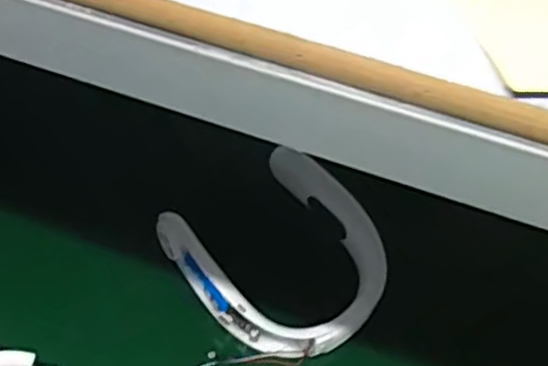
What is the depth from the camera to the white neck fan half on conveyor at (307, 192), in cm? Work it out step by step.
Edges: (270, 154), (380, 301)
Real size parallel to the image plane: about 18.5 cm
Apparent size = sqrt((380 - 270)^2 + (301 - 154)^2) = 184 px
Focal length: about 670 px
Depth = focal length * real size / apparent size = 670 * 18.5 / 184 = 67.4 cm
